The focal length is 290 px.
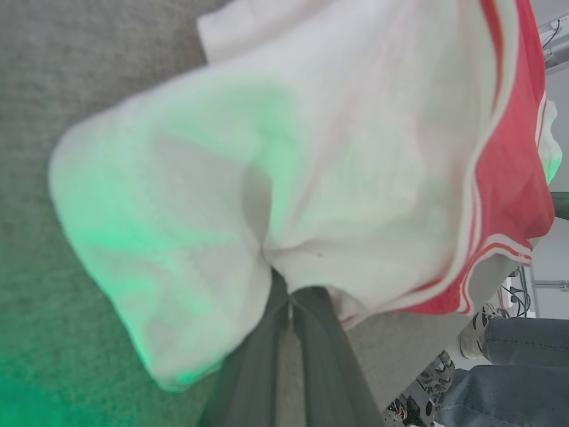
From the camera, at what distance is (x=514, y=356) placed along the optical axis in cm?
70.8

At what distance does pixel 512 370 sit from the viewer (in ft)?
1.695

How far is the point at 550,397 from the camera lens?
0.458 m

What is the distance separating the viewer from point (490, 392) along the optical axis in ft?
1.634

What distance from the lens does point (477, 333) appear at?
2.575 ft

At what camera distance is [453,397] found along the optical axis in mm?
506
